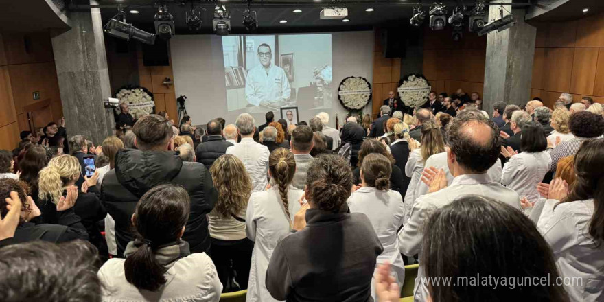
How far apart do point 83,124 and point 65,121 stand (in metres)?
0.32

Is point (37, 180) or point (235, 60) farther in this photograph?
point (235, 60)

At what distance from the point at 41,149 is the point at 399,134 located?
3.58 m

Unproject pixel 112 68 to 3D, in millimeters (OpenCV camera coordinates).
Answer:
(-5049, -2208, 10156)

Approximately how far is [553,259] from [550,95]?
9.82 meters

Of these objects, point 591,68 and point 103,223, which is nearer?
point 103,223

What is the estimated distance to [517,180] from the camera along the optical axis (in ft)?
10.9

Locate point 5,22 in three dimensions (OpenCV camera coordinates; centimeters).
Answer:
(-465, -202, 597)

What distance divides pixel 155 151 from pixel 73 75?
226 inches

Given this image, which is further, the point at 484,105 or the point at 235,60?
the point at 235,60

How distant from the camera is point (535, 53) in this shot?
940cm

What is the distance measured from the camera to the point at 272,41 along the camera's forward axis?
10945 mm

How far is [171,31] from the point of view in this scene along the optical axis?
6418 mm

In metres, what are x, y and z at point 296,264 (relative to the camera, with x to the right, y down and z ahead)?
(-0.02, 0.46, 1.54)

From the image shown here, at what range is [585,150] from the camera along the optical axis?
1.76 metres

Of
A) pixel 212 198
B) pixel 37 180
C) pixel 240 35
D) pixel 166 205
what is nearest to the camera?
pixel 166 205

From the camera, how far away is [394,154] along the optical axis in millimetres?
4332

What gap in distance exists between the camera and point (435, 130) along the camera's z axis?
11.7 ft

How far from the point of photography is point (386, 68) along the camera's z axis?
12.2 metres

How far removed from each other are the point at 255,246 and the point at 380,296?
1.50m

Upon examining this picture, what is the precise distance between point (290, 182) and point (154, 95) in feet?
30.4

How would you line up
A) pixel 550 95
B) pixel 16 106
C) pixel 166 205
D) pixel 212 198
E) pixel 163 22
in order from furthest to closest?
1. pixel 550 95
2. pixel 16 106
3. pixel 163 22
4. pixel 212 198
5. pixel 166 205

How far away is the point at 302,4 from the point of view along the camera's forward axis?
7098 mm
